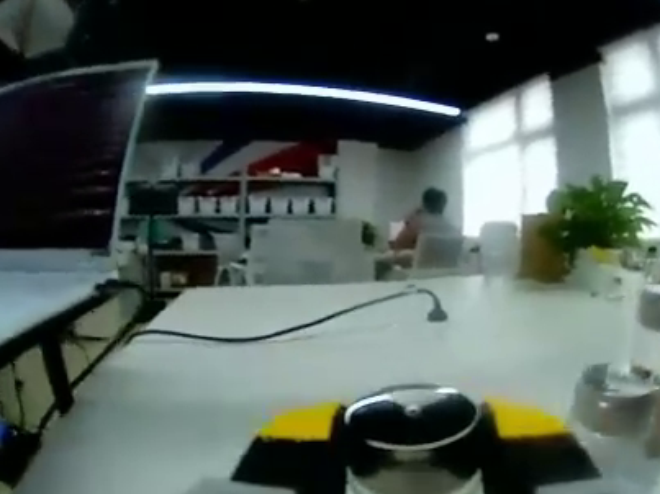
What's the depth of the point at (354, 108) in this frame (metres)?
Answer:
4.975 m
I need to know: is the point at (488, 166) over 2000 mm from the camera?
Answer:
yep
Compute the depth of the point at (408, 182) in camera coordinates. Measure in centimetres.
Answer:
574.7 cm
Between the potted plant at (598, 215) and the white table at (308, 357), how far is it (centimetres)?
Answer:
90.6 cm
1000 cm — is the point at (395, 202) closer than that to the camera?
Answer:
yep
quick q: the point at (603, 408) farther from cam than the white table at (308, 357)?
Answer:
nope
